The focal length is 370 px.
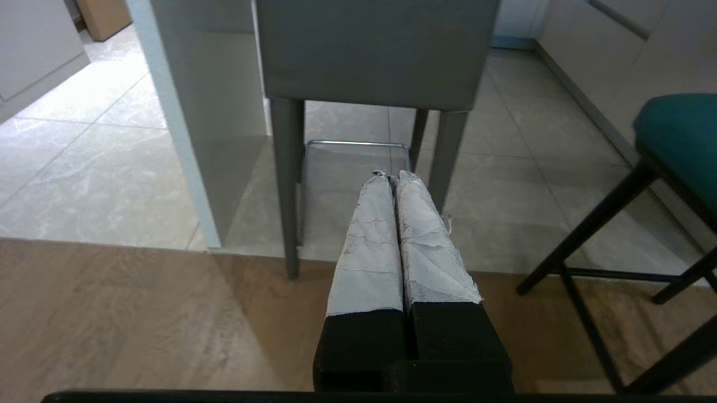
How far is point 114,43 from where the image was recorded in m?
2.061

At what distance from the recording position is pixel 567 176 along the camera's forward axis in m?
1.454

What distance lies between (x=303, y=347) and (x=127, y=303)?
1.559 feet

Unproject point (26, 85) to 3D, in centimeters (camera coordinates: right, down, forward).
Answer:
(-141.0, -51.1, 152.7)

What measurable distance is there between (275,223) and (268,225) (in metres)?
0.023

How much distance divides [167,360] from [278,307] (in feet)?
0.902

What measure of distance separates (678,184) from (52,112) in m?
2.059

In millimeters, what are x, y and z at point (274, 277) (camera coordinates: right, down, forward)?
(-237, 199, 1016)

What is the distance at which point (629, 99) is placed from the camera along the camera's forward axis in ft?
4.885

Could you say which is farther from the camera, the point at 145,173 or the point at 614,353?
the point at 145,173

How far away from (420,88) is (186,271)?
79.6 centimetres

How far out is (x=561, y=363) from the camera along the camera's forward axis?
2.950ft

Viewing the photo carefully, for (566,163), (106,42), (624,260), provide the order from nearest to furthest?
(624,260)
(566,163)
(106,42)

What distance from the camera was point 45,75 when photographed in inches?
63.37

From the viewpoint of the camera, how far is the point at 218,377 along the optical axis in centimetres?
81.8

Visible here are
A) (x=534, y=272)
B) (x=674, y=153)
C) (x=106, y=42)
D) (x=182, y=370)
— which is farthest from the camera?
(x=106, y=42)

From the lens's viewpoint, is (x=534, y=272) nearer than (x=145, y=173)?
Yes

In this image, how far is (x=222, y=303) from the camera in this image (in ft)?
3.113

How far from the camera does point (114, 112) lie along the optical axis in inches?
61.39

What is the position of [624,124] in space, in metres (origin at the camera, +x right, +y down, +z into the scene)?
(1.110, -0.341, 1.508)

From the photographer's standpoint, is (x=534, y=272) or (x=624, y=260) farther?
(x=624, y=260)

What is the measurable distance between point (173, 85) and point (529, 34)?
2336 millimetres

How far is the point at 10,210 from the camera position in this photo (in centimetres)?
112.2
